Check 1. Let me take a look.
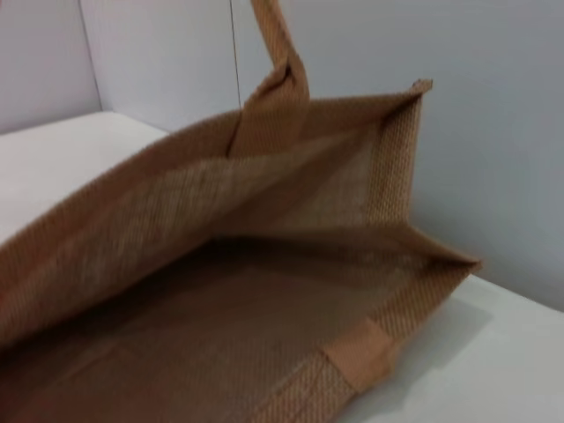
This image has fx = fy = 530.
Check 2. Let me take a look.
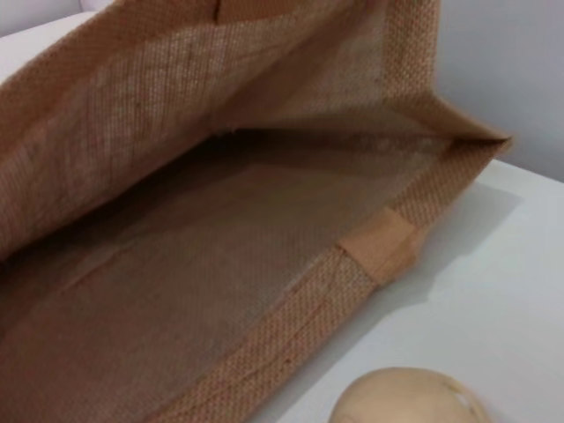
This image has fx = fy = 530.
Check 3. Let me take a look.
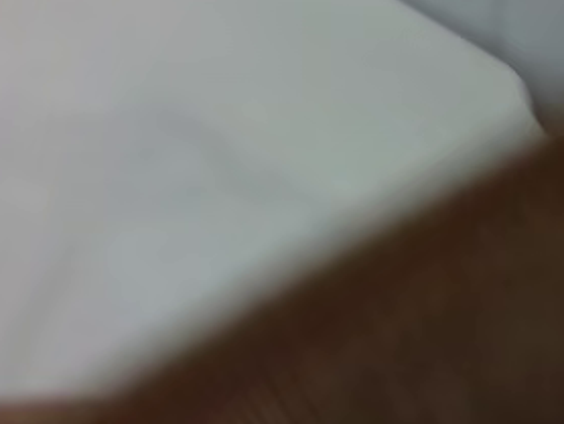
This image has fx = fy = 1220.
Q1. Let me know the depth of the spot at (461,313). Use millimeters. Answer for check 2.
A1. 245mm

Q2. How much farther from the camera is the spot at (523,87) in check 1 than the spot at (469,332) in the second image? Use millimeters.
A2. 105mm

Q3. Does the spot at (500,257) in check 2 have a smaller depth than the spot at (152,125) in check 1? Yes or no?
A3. Yes

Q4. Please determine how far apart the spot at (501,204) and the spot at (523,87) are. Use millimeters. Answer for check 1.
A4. 83mm

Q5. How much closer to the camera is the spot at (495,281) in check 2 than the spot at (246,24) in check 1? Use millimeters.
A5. 275mm

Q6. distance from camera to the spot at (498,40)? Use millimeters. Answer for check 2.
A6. 342mm

